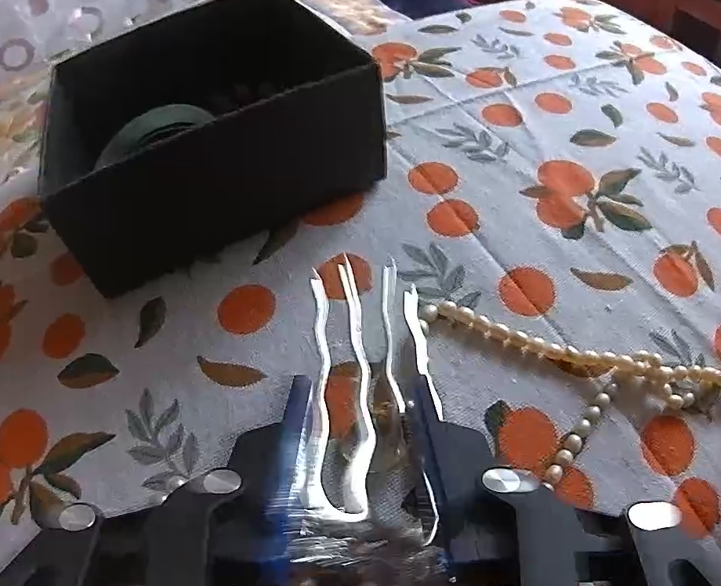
Input: Who is nearer to the camera, the spot at pixel (124, 326) or the spot at pixel (480, 562)?
(A) the spot at pixel (124, 326)
(B) the spot at pixel (480, 562)
Output: (B)
Input: Who is nearer to the camera, the spot at pixel (230, 278) or the spot at pixel (489, 390)?
(A) the spot at pixel (489, 390)
(B) the spot at pixel (230, 278)
Output: (A)
Input: Who is nearer to the camera, the spot at pixel (689, 148) or the spot at pixel (114, 186)?
(A) the spot at pixel (114, 186)
(B) the spot at pixel (689, 148)
Output: (A)
Input: What's the camera's distance to the spot at pixel (476, 374)?
(A) 69 mm
(B) 149 mm
(C) 319 mm
(D) 32 mm
Output: (B)
Input: Between the spot at pixel (230, 278) and the spot at pixel (476, 374), how far is it?
(A) 95 mm
(B) 64 mm
(C) 142 mm
(D) 43 mm
Output: (A)
